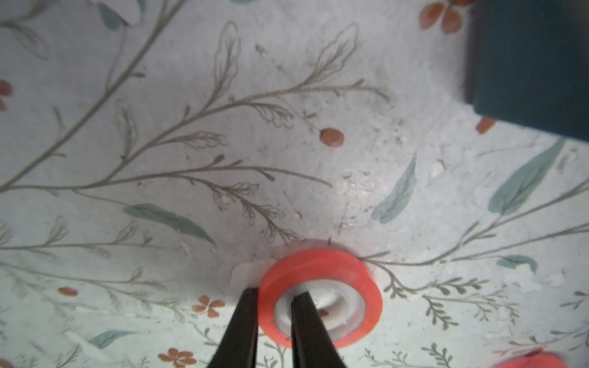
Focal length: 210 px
Which one is more in the foreground, the surface at (363, 151) or the surface at (166, 341)? -> the surface at (363, 151)
Under 0.031 metres from the camera, the surface at (395, 171)? Answer yes or no. -> no
How much larger is the depth of the surface at (433, 337) than that of the surface at (329, 117)? Roughly is fine. -> roughly 0.05 metres
What is the depth value of the surface at (345, 282)? Roughly is fine. -> roughly 0.09 metres
i need the depth for the surface at (66, 257)
Roughly is fine. -> roughly 0.09 metres
